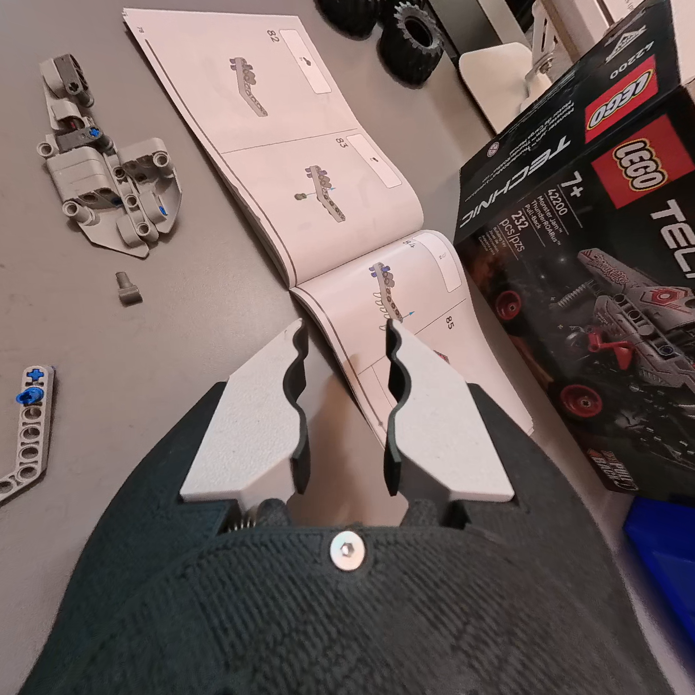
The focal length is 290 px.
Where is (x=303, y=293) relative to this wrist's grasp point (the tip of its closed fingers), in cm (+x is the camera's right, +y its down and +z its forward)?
(-2.7, -1.8, 2.5)

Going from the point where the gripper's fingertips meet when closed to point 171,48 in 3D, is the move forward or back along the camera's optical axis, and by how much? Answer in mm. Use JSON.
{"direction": "forward", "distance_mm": 31}

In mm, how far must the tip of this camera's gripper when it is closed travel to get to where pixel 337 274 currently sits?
52

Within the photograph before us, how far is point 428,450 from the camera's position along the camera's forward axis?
0.071 metres

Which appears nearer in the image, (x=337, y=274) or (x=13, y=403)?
(x=13, y=403)

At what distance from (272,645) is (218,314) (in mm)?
154

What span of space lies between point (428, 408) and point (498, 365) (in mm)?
191

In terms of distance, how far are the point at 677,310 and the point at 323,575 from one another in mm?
231

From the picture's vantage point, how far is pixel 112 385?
0.141 m

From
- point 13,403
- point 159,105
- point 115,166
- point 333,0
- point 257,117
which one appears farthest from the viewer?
point 333,0

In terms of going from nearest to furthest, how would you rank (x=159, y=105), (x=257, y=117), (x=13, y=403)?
1. (x=13, y=403)
2. (x=159, y=105)
3. (x=257, y=117)

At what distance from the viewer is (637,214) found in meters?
0.156

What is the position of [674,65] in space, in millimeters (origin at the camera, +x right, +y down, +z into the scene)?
(148, -128, 132)

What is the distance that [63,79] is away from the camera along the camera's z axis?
14.3 centimetres

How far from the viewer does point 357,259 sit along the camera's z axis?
0.671 ft

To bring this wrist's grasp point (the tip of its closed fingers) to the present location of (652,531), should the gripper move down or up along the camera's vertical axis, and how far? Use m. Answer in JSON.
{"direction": "down", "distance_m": 0.168}

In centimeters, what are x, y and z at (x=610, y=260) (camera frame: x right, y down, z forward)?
(15.8, -5.2, 17.5)

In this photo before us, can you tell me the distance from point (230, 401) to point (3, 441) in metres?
0.120

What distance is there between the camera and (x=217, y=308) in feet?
0.550

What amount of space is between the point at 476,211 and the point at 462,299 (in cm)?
7.4

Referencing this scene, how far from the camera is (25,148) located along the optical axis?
0.146m

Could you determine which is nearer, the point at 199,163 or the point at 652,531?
the point at 199,163

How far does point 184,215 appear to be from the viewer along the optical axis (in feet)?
0.559

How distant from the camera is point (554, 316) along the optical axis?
0.217 meters

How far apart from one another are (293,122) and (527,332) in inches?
9.48

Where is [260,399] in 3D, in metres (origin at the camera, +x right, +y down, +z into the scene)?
(-0.026, 0.015, 0.086)

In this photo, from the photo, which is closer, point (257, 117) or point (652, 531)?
point (257, 117)
